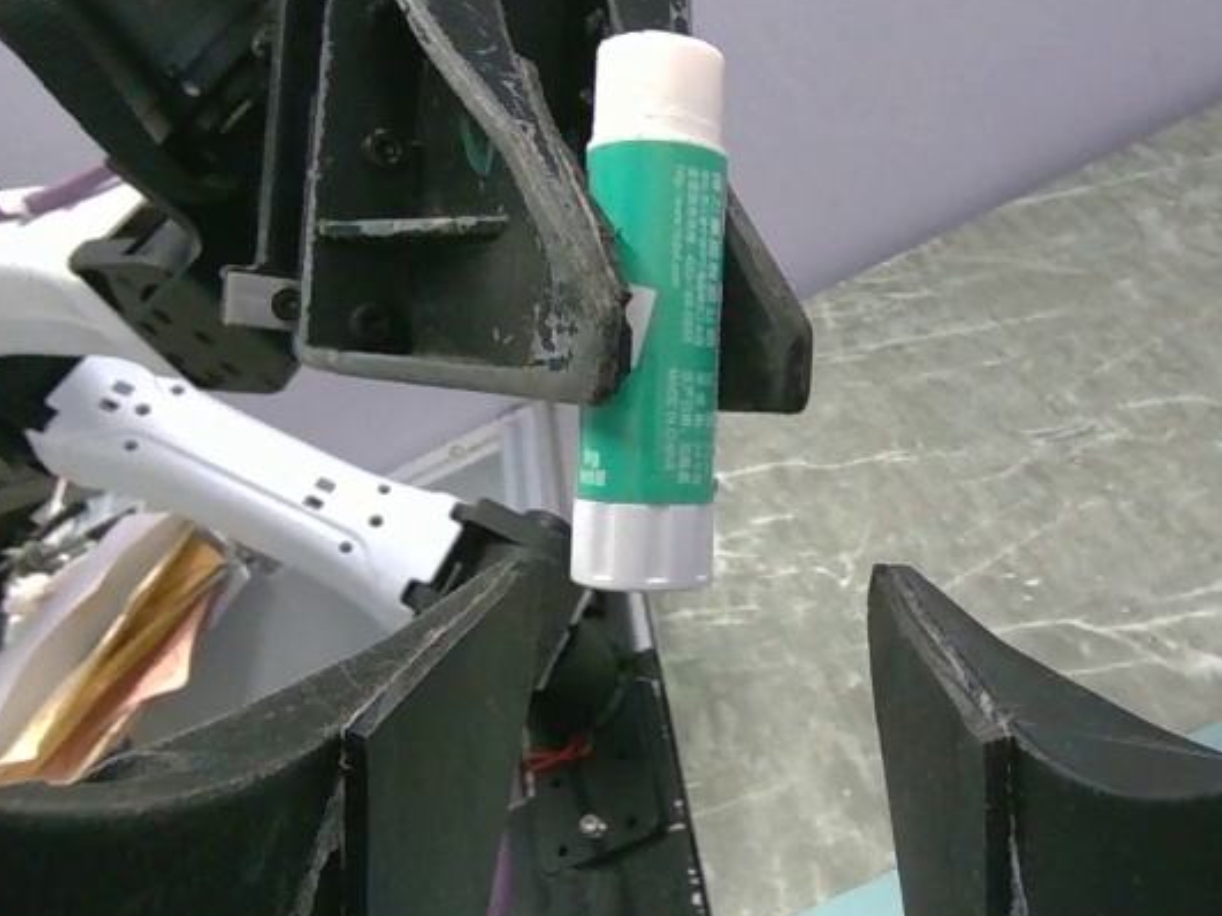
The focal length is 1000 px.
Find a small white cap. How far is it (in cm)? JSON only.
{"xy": [661, 67], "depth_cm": 13.0}
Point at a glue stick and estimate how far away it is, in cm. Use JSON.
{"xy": [640, 544], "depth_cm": 12.9}
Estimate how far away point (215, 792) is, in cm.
6.4
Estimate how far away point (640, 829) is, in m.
0.51
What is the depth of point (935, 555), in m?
0.56
